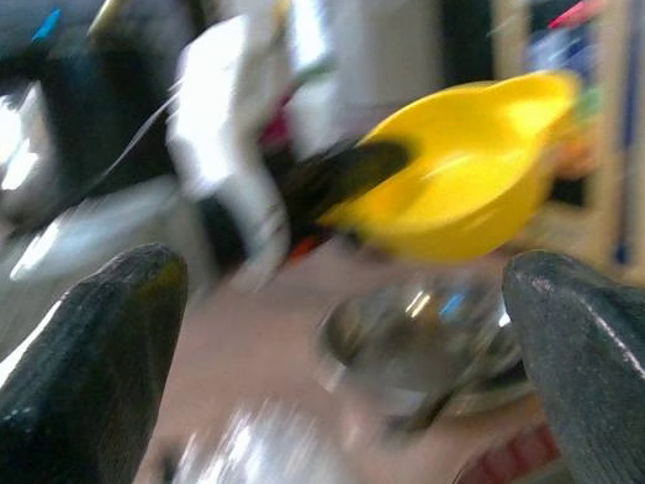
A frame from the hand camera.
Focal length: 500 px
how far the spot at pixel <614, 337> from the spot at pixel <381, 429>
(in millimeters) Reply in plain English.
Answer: The distance from the spot at pixel <614, 337> to the spot at pixel <381, 429> is 247 mm.
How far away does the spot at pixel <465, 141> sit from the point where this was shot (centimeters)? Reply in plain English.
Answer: The spot at pixel <465, 141> is at a depth of 30.0 cm.
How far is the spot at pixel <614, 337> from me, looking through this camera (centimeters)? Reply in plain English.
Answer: The depth of the spot at pixel <614, 337> is 6.4 cm.
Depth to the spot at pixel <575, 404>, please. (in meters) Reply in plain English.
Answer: The estimated depth of the spot at pixel <575, 404> from the camera is 0.073 m.
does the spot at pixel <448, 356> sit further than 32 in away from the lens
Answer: no
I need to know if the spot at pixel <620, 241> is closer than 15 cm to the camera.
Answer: no
